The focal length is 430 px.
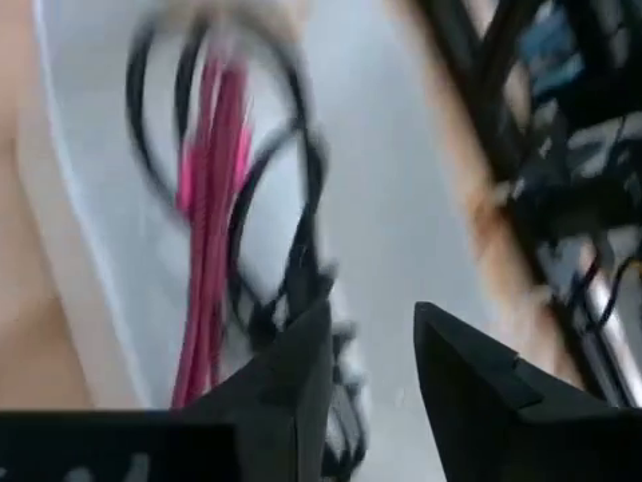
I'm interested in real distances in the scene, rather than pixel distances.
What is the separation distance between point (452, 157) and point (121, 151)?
259mm

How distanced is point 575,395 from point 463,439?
0.076 ft

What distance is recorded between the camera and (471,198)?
35.8 cm

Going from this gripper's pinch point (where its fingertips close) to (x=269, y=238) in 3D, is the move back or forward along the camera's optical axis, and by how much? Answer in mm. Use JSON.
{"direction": "forward", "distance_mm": 101}

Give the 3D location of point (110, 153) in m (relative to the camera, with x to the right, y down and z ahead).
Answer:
(-0.082, -0.034, 0.171)

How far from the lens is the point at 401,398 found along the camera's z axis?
0.25 m

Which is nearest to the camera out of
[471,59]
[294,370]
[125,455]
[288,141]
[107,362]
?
[125,455]

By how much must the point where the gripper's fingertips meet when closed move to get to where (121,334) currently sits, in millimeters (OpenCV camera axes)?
(-89, 16, 54)

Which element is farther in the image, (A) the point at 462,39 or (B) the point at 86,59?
(A) the point at 462,39

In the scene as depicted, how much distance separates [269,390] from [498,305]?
0.33 m

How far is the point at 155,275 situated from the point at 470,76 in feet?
1.03

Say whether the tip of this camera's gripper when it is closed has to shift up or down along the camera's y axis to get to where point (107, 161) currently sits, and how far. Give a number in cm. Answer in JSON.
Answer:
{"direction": "up", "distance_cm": 5.0}

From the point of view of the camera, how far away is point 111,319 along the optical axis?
16.0 cm

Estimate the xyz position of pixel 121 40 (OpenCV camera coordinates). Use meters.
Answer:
(-0.083, -0.083, 0.181)

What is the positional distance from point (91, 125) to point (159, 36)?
53mm

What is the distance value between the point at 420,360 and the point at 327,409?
24 millimetres

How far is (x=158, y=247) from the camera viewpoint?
0.18m

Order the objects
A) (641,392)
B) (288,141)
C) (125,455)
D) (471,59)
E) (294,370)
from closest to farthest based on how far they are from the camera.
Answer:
(125,455) → (294,370) → (288,141) → (471,59) → (641,392)

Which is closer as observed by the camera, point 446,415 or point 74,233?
point 446,415

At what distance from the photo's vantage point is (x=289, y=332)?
0.09 metres

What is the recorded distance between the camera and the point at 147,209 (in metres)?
0.18

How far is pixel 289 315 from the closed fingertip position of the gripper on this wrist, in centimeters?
8.2

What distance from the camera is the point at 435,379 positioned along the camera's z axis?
88mm

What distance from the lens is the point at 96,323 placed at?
0.16 metres

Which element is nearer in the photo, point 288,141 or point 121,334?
point 121,334

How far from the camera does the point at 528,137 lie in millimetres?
420

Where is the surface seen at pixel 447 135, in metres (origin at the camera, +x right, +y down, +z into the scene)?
(0.104, -0.086, 0.352)
